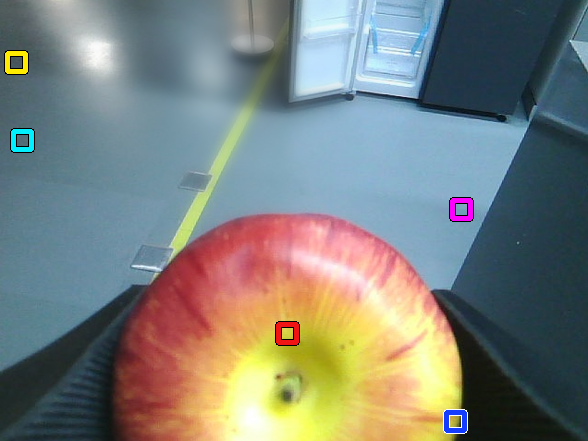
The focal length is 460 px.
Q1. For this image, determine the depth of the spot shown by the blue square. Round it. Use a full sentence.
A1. The depth of the spot shown by the blue square is 0.1 m.

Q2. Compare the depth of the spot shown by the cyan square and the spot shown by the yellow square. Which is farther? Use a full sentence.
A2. Measured from the camera, the farther of the spot shown by the cyan square and the spot shown by the yellow square is the spot shown by the yellow square.

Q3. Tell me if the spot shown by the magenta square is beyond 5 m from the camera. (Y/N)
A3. N

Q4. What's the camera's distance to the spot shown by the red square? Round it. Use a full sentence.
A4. The photo places the spot shown by the red square at a depth of 0.1 m.

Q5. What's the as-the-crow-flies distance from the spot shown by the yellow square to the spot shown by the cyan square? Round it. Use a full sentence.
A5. The spot shown by the yellow square and the spot shown by the cyan square are 0.8 m apart.

